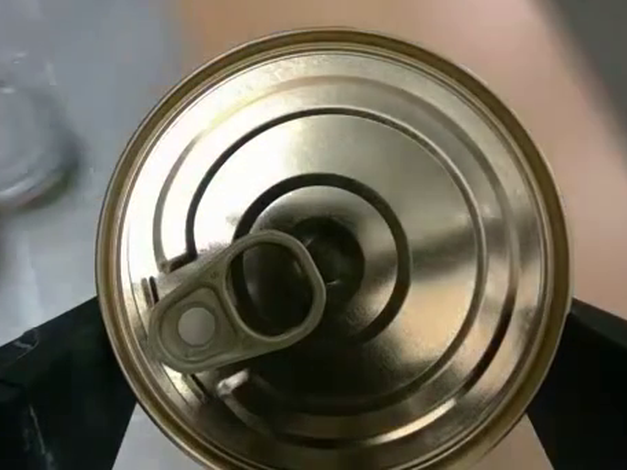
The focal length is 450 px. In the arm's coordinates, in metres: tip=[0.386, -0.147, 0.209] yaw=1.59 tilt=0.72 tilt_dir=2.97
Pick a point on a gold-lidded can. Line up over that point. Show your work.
Gold-lidded can: at (332, 250)
Spot straight below the gripper: (335, 299)
Offset right in the image ~ -0.006 m
Offset up in the image ~ 0.006 m
Image right, in the arm's axes = (cos(yaw), sin(yaw)) = (cos(1.59), sin(1.59)) = (-0.019, 1.000)
Image up, in the arm's axes = (-sin(yaw), cos(yaw)) = (-1.000, -0.019)
Move = offset right * image right + offset up * image up = -0.006 * (-0.019, 1.000) + 0.006 * (-1.000, -0.019) = (-0.006, -0.006) m
Target = tip + move = (0.386, -0.147) + (-0.006, -0.006) = (0.380, -0.153) m
Length of the move = sqrt((-0.006)**2 + (-0.006)**2) = 0.008 m
Lined up to begin with (within 0.02 m)? 0.008 < 0.02, so yes
